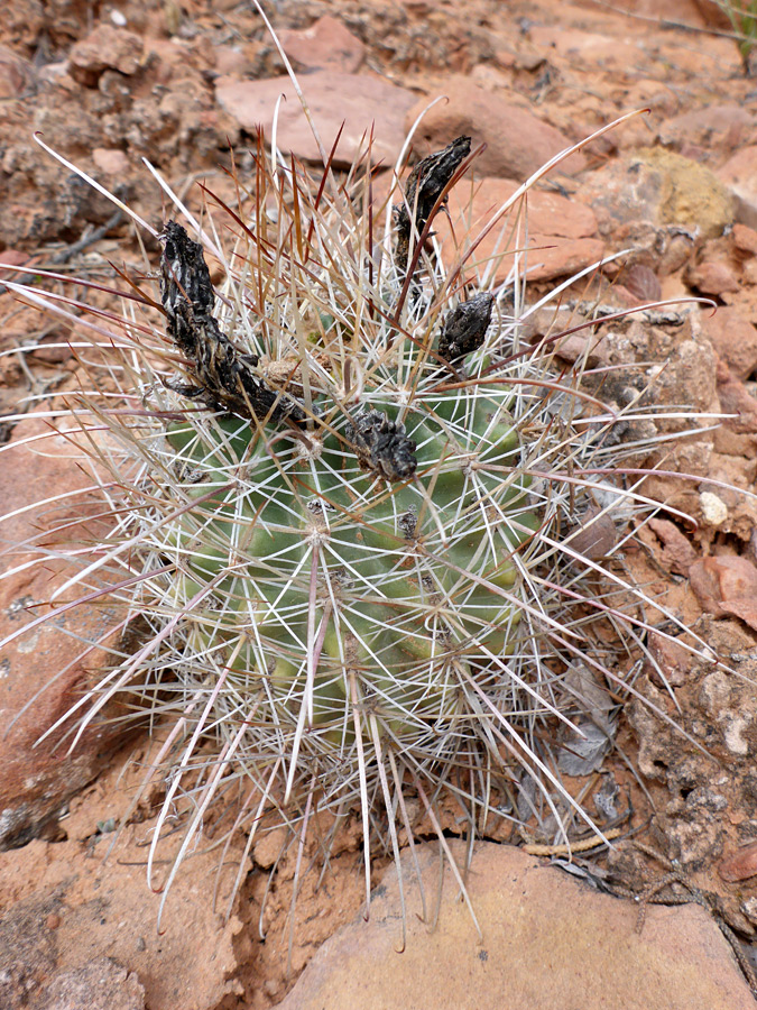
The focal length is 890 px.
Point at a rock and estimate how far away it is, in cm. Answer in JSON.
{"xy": [325, 113], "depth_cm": 33.1}
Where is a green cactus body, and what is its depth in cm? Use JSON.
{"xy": [353, 559], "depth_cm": 17.4}
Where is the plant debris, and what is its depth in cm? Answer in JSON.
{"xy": [210, 342], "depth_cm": 16.1}
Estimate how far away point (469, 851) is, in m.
0.195
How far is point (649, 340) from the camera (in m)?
0.256
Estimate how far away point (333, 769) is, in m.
0.193
